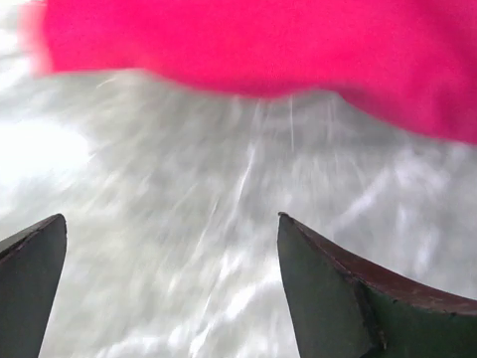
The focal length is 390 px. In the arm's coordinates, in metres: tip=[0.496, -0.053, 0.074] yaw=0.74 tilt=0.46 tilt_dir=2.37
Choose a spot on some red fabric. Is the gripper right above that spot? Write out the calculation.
Red fabric: at (382, 23)
Where the gripper would land: (177, 171)
Gap right in the picture: about 0.085 m
Gap up in the picture: about 0.070 m
Picture right, in the arm's axes = (cos(yaw), sin(yaw)) = (cos(0.74), sin(0.74)) = (0.738, 0.674)
Picture up, in the arm's axes = (-sin(yaw), cos(yaw)) = (-0.674, 0.738)
Move = gap right * picture right + gap up * picture up = 0.085 * (0.738, 0.674) + 0.070 * (-0.674, 0.738) = (0.016, 0.109) m
Goal = tip + move = (0.496, -0.053) + (0.016, 0.109) = (0.512, 0.056) m
Distance to move = sqrt(0.016^2 + 0.109^2) = 0.110 m
Lined up (within 0.02 m)? 0.110 >= 0.02, so no
